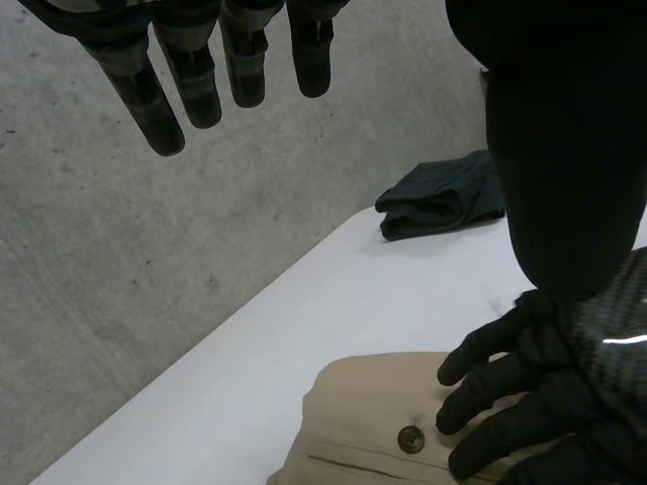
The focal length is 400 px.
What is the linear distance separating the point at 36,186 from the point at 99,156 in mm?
101

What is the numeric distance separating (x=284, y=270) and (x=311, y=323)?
30.9cm

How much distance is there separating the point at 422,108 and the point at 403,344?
41.16 inches

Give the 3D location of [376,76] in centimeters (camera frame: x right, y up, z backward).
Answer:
(14.9, 48.6, -113.2)

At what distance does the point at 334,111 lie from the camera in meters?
1.003

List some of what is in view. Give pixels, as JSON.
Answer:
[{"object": "button", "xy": [410, 439]}]

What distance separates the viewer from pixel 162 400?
0.562 meters

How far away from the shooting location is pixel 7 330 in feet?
1.752

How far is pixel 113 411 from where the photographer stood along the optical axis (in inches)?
23.96

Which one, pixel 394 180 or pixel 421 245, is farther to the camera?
pixel 394 180

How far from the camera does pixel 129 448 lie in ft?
1.595

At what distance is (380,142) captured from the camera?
1118 mm

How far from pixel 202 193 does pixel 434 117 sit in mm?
896

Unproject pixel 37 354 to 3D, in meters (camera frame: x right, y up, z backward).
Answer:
(-0.404, -0.153, -0.554)

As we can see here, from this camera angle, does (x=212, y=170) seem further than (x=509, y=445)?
Yes

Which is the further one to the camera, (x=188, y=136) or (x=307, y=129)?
(x=307, y=129)

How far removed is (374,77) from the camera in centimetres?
112.4

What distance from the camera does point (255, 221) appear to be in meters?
0.816
